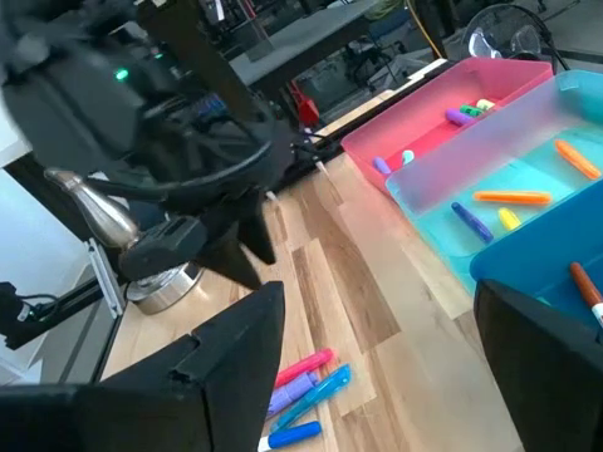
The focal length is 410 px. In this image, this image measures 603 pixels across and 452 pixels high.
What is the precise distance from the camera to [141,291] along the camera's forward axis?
668mm

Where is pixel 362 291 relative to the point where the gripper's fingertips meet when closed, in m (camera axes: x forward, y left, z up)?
(0.334, -0.045, -0.054)

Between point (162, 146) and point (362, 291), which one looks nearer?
point (162, 146)

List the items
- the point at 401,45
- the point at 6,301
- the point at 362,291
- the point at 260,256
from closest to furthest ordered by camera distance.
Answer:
the point at 260,256 < the point at 362,291 < the point at 6,301 < the point at 401,45

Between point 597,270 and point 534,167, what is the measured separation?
0.565 ft

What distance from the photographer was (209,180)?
30.3cm

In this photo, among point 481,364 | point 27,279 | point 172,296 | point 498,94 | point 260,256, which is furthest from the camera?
point 27,279

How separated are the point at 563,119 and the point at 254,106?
0.381 m

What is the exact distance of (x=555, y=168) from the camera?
16.40 inches

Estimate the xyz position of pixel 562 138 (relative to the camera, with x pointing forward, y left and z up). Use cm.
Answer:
(44.4, -30.6, 10.3)

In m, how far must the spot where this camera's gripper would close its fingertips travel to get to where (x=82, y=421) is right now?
0.081

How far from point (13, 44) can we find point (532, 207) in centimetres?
42.3

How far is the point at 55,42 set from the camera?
0.713 ft

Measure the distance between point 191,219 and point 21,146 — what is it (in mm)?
342

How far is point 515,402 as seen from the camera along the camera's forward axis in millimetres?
81

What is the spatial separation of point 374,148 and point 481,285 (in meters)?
0.563

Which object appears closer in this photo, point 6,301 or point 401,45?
point 6,301

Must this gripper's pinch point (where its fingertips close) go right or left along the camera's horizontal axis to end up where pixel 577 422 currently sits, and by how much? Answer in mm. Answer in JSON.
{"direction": "right", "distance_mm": 23}

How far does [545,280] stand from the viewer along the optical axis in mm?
313

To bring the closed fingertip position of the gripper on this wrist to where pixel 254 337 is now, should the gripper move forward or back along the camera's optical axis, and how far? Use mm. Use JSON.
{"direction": "back", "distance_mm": 26}

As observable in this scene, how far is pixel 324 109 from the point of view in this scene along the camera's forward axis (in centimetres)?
360.6

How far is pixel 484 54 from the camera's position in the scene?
1.928 m

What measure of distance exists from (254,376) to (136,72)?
0.724ft

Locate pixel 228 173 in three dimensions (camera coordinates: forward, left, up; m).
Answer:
(0.303, 0.052, 0.038)

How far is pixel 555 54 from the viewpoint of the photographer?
2.004 m

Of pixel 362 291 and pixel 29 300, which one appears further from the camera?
pixel 29 300

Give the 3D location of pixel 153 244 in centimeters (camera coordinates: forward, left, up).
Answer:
(26.7, 9.2, -1.1)
